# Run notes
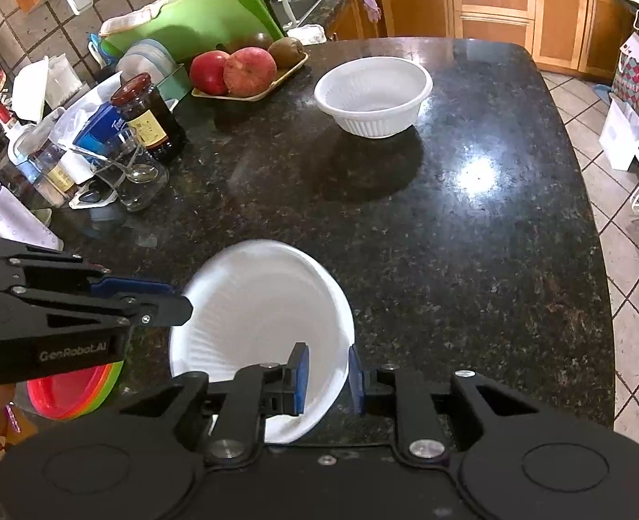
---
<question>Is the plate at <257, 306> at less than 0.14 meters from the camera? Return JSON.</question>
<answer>{"estimate": false}</answer>
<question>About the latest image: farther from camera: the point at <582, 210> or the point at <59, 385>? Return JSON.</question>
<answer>{"estimate": "point at <59, 385>"}</answer>
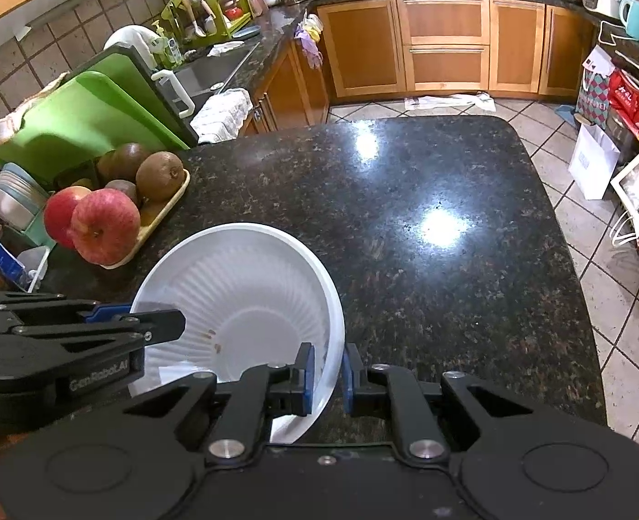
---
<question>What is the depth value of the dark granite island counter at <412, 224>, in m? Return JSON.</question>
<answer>{"estimate_m": 0.275}</answer>
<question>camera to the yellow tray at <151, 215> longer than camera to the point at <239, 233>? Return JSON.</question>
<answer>{"estimate": true}</answer>
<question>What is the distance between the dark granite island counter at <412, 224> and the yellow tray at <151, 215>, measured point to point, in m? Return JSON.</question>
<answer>{"estimate_m": 0.283}</answer>
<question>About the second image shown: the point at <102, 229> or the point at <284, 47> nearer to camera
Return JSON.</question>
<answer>{"estimate": "point at <102, 229>"}</answer>
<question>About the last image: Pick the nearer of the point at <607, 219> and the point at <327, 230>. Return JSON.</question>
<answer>{"estimate": "point at <327, 230>"}</answer>
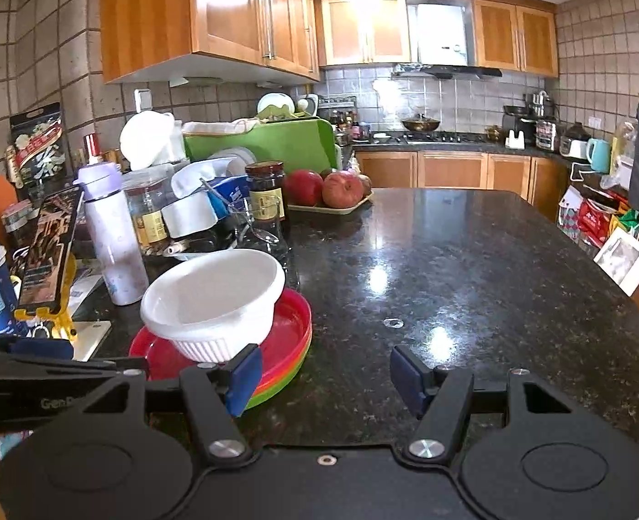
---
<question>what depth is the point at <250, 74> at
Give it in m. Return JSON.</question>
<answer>{"estimate_m": 1.530}</answer>
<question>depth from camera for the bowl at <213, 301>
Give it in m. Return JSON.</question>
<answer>{"estimate_m": 0.320}</answer>
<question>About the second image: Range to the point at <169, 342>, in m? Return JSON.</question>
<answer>{"estimate_m": 0.180}</answer>
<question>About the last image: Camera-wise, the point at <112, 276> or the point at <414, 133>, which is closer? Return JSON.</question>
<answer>{"estimate": "point at <112, 276>"}</answer>
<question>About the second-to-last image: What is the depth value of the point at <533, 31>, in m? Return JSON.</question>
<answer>{"estimate_m": 1.530}</answer>
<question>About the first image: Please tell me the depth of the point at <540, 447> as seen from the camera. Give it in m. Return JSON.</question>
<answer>{"estimate_m": 0.047}</answer>
